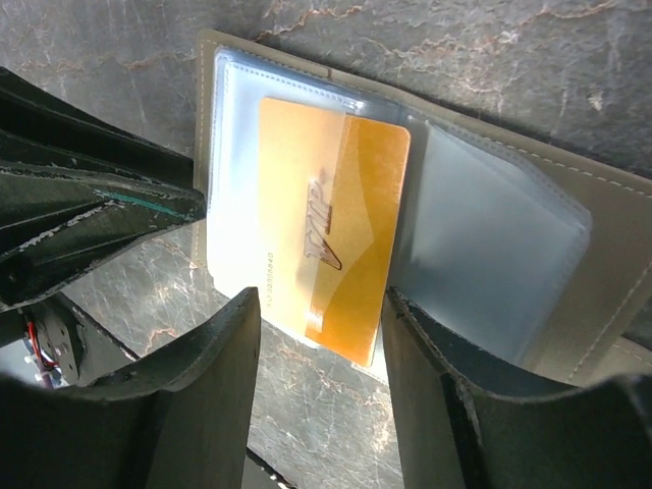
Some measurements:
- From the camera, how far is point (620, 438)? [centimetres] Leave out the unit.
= 3.5
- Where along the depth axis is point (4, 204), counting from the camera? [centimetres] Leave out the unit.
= 14.4
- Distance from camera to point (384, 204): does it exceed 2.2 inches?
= yes
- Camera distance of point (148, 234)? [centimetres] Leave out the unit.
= 17.6
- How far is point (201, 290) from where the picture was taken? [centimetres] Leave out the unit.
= 23.2
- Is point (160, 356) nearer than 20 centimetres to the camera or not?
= yes
